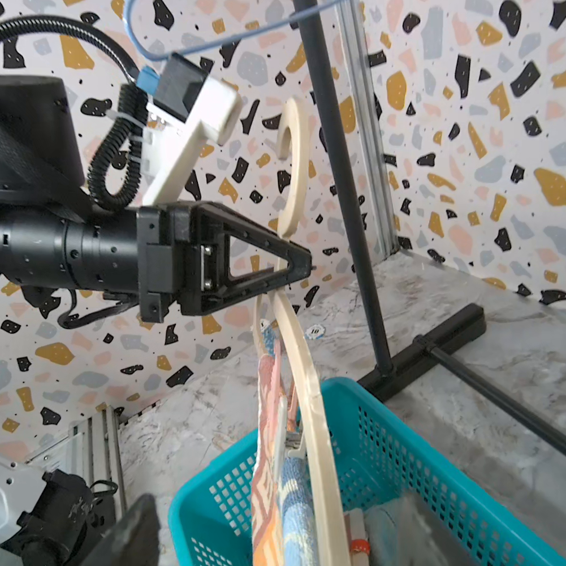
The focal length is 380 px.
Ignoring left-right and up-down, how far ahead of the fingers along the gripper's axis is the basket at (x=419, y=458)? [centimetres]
roughly 21.8 cm

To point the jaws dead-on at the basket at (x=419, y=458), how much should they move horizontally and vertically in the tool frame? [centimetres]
14.3 cm right; 22.4 cm down

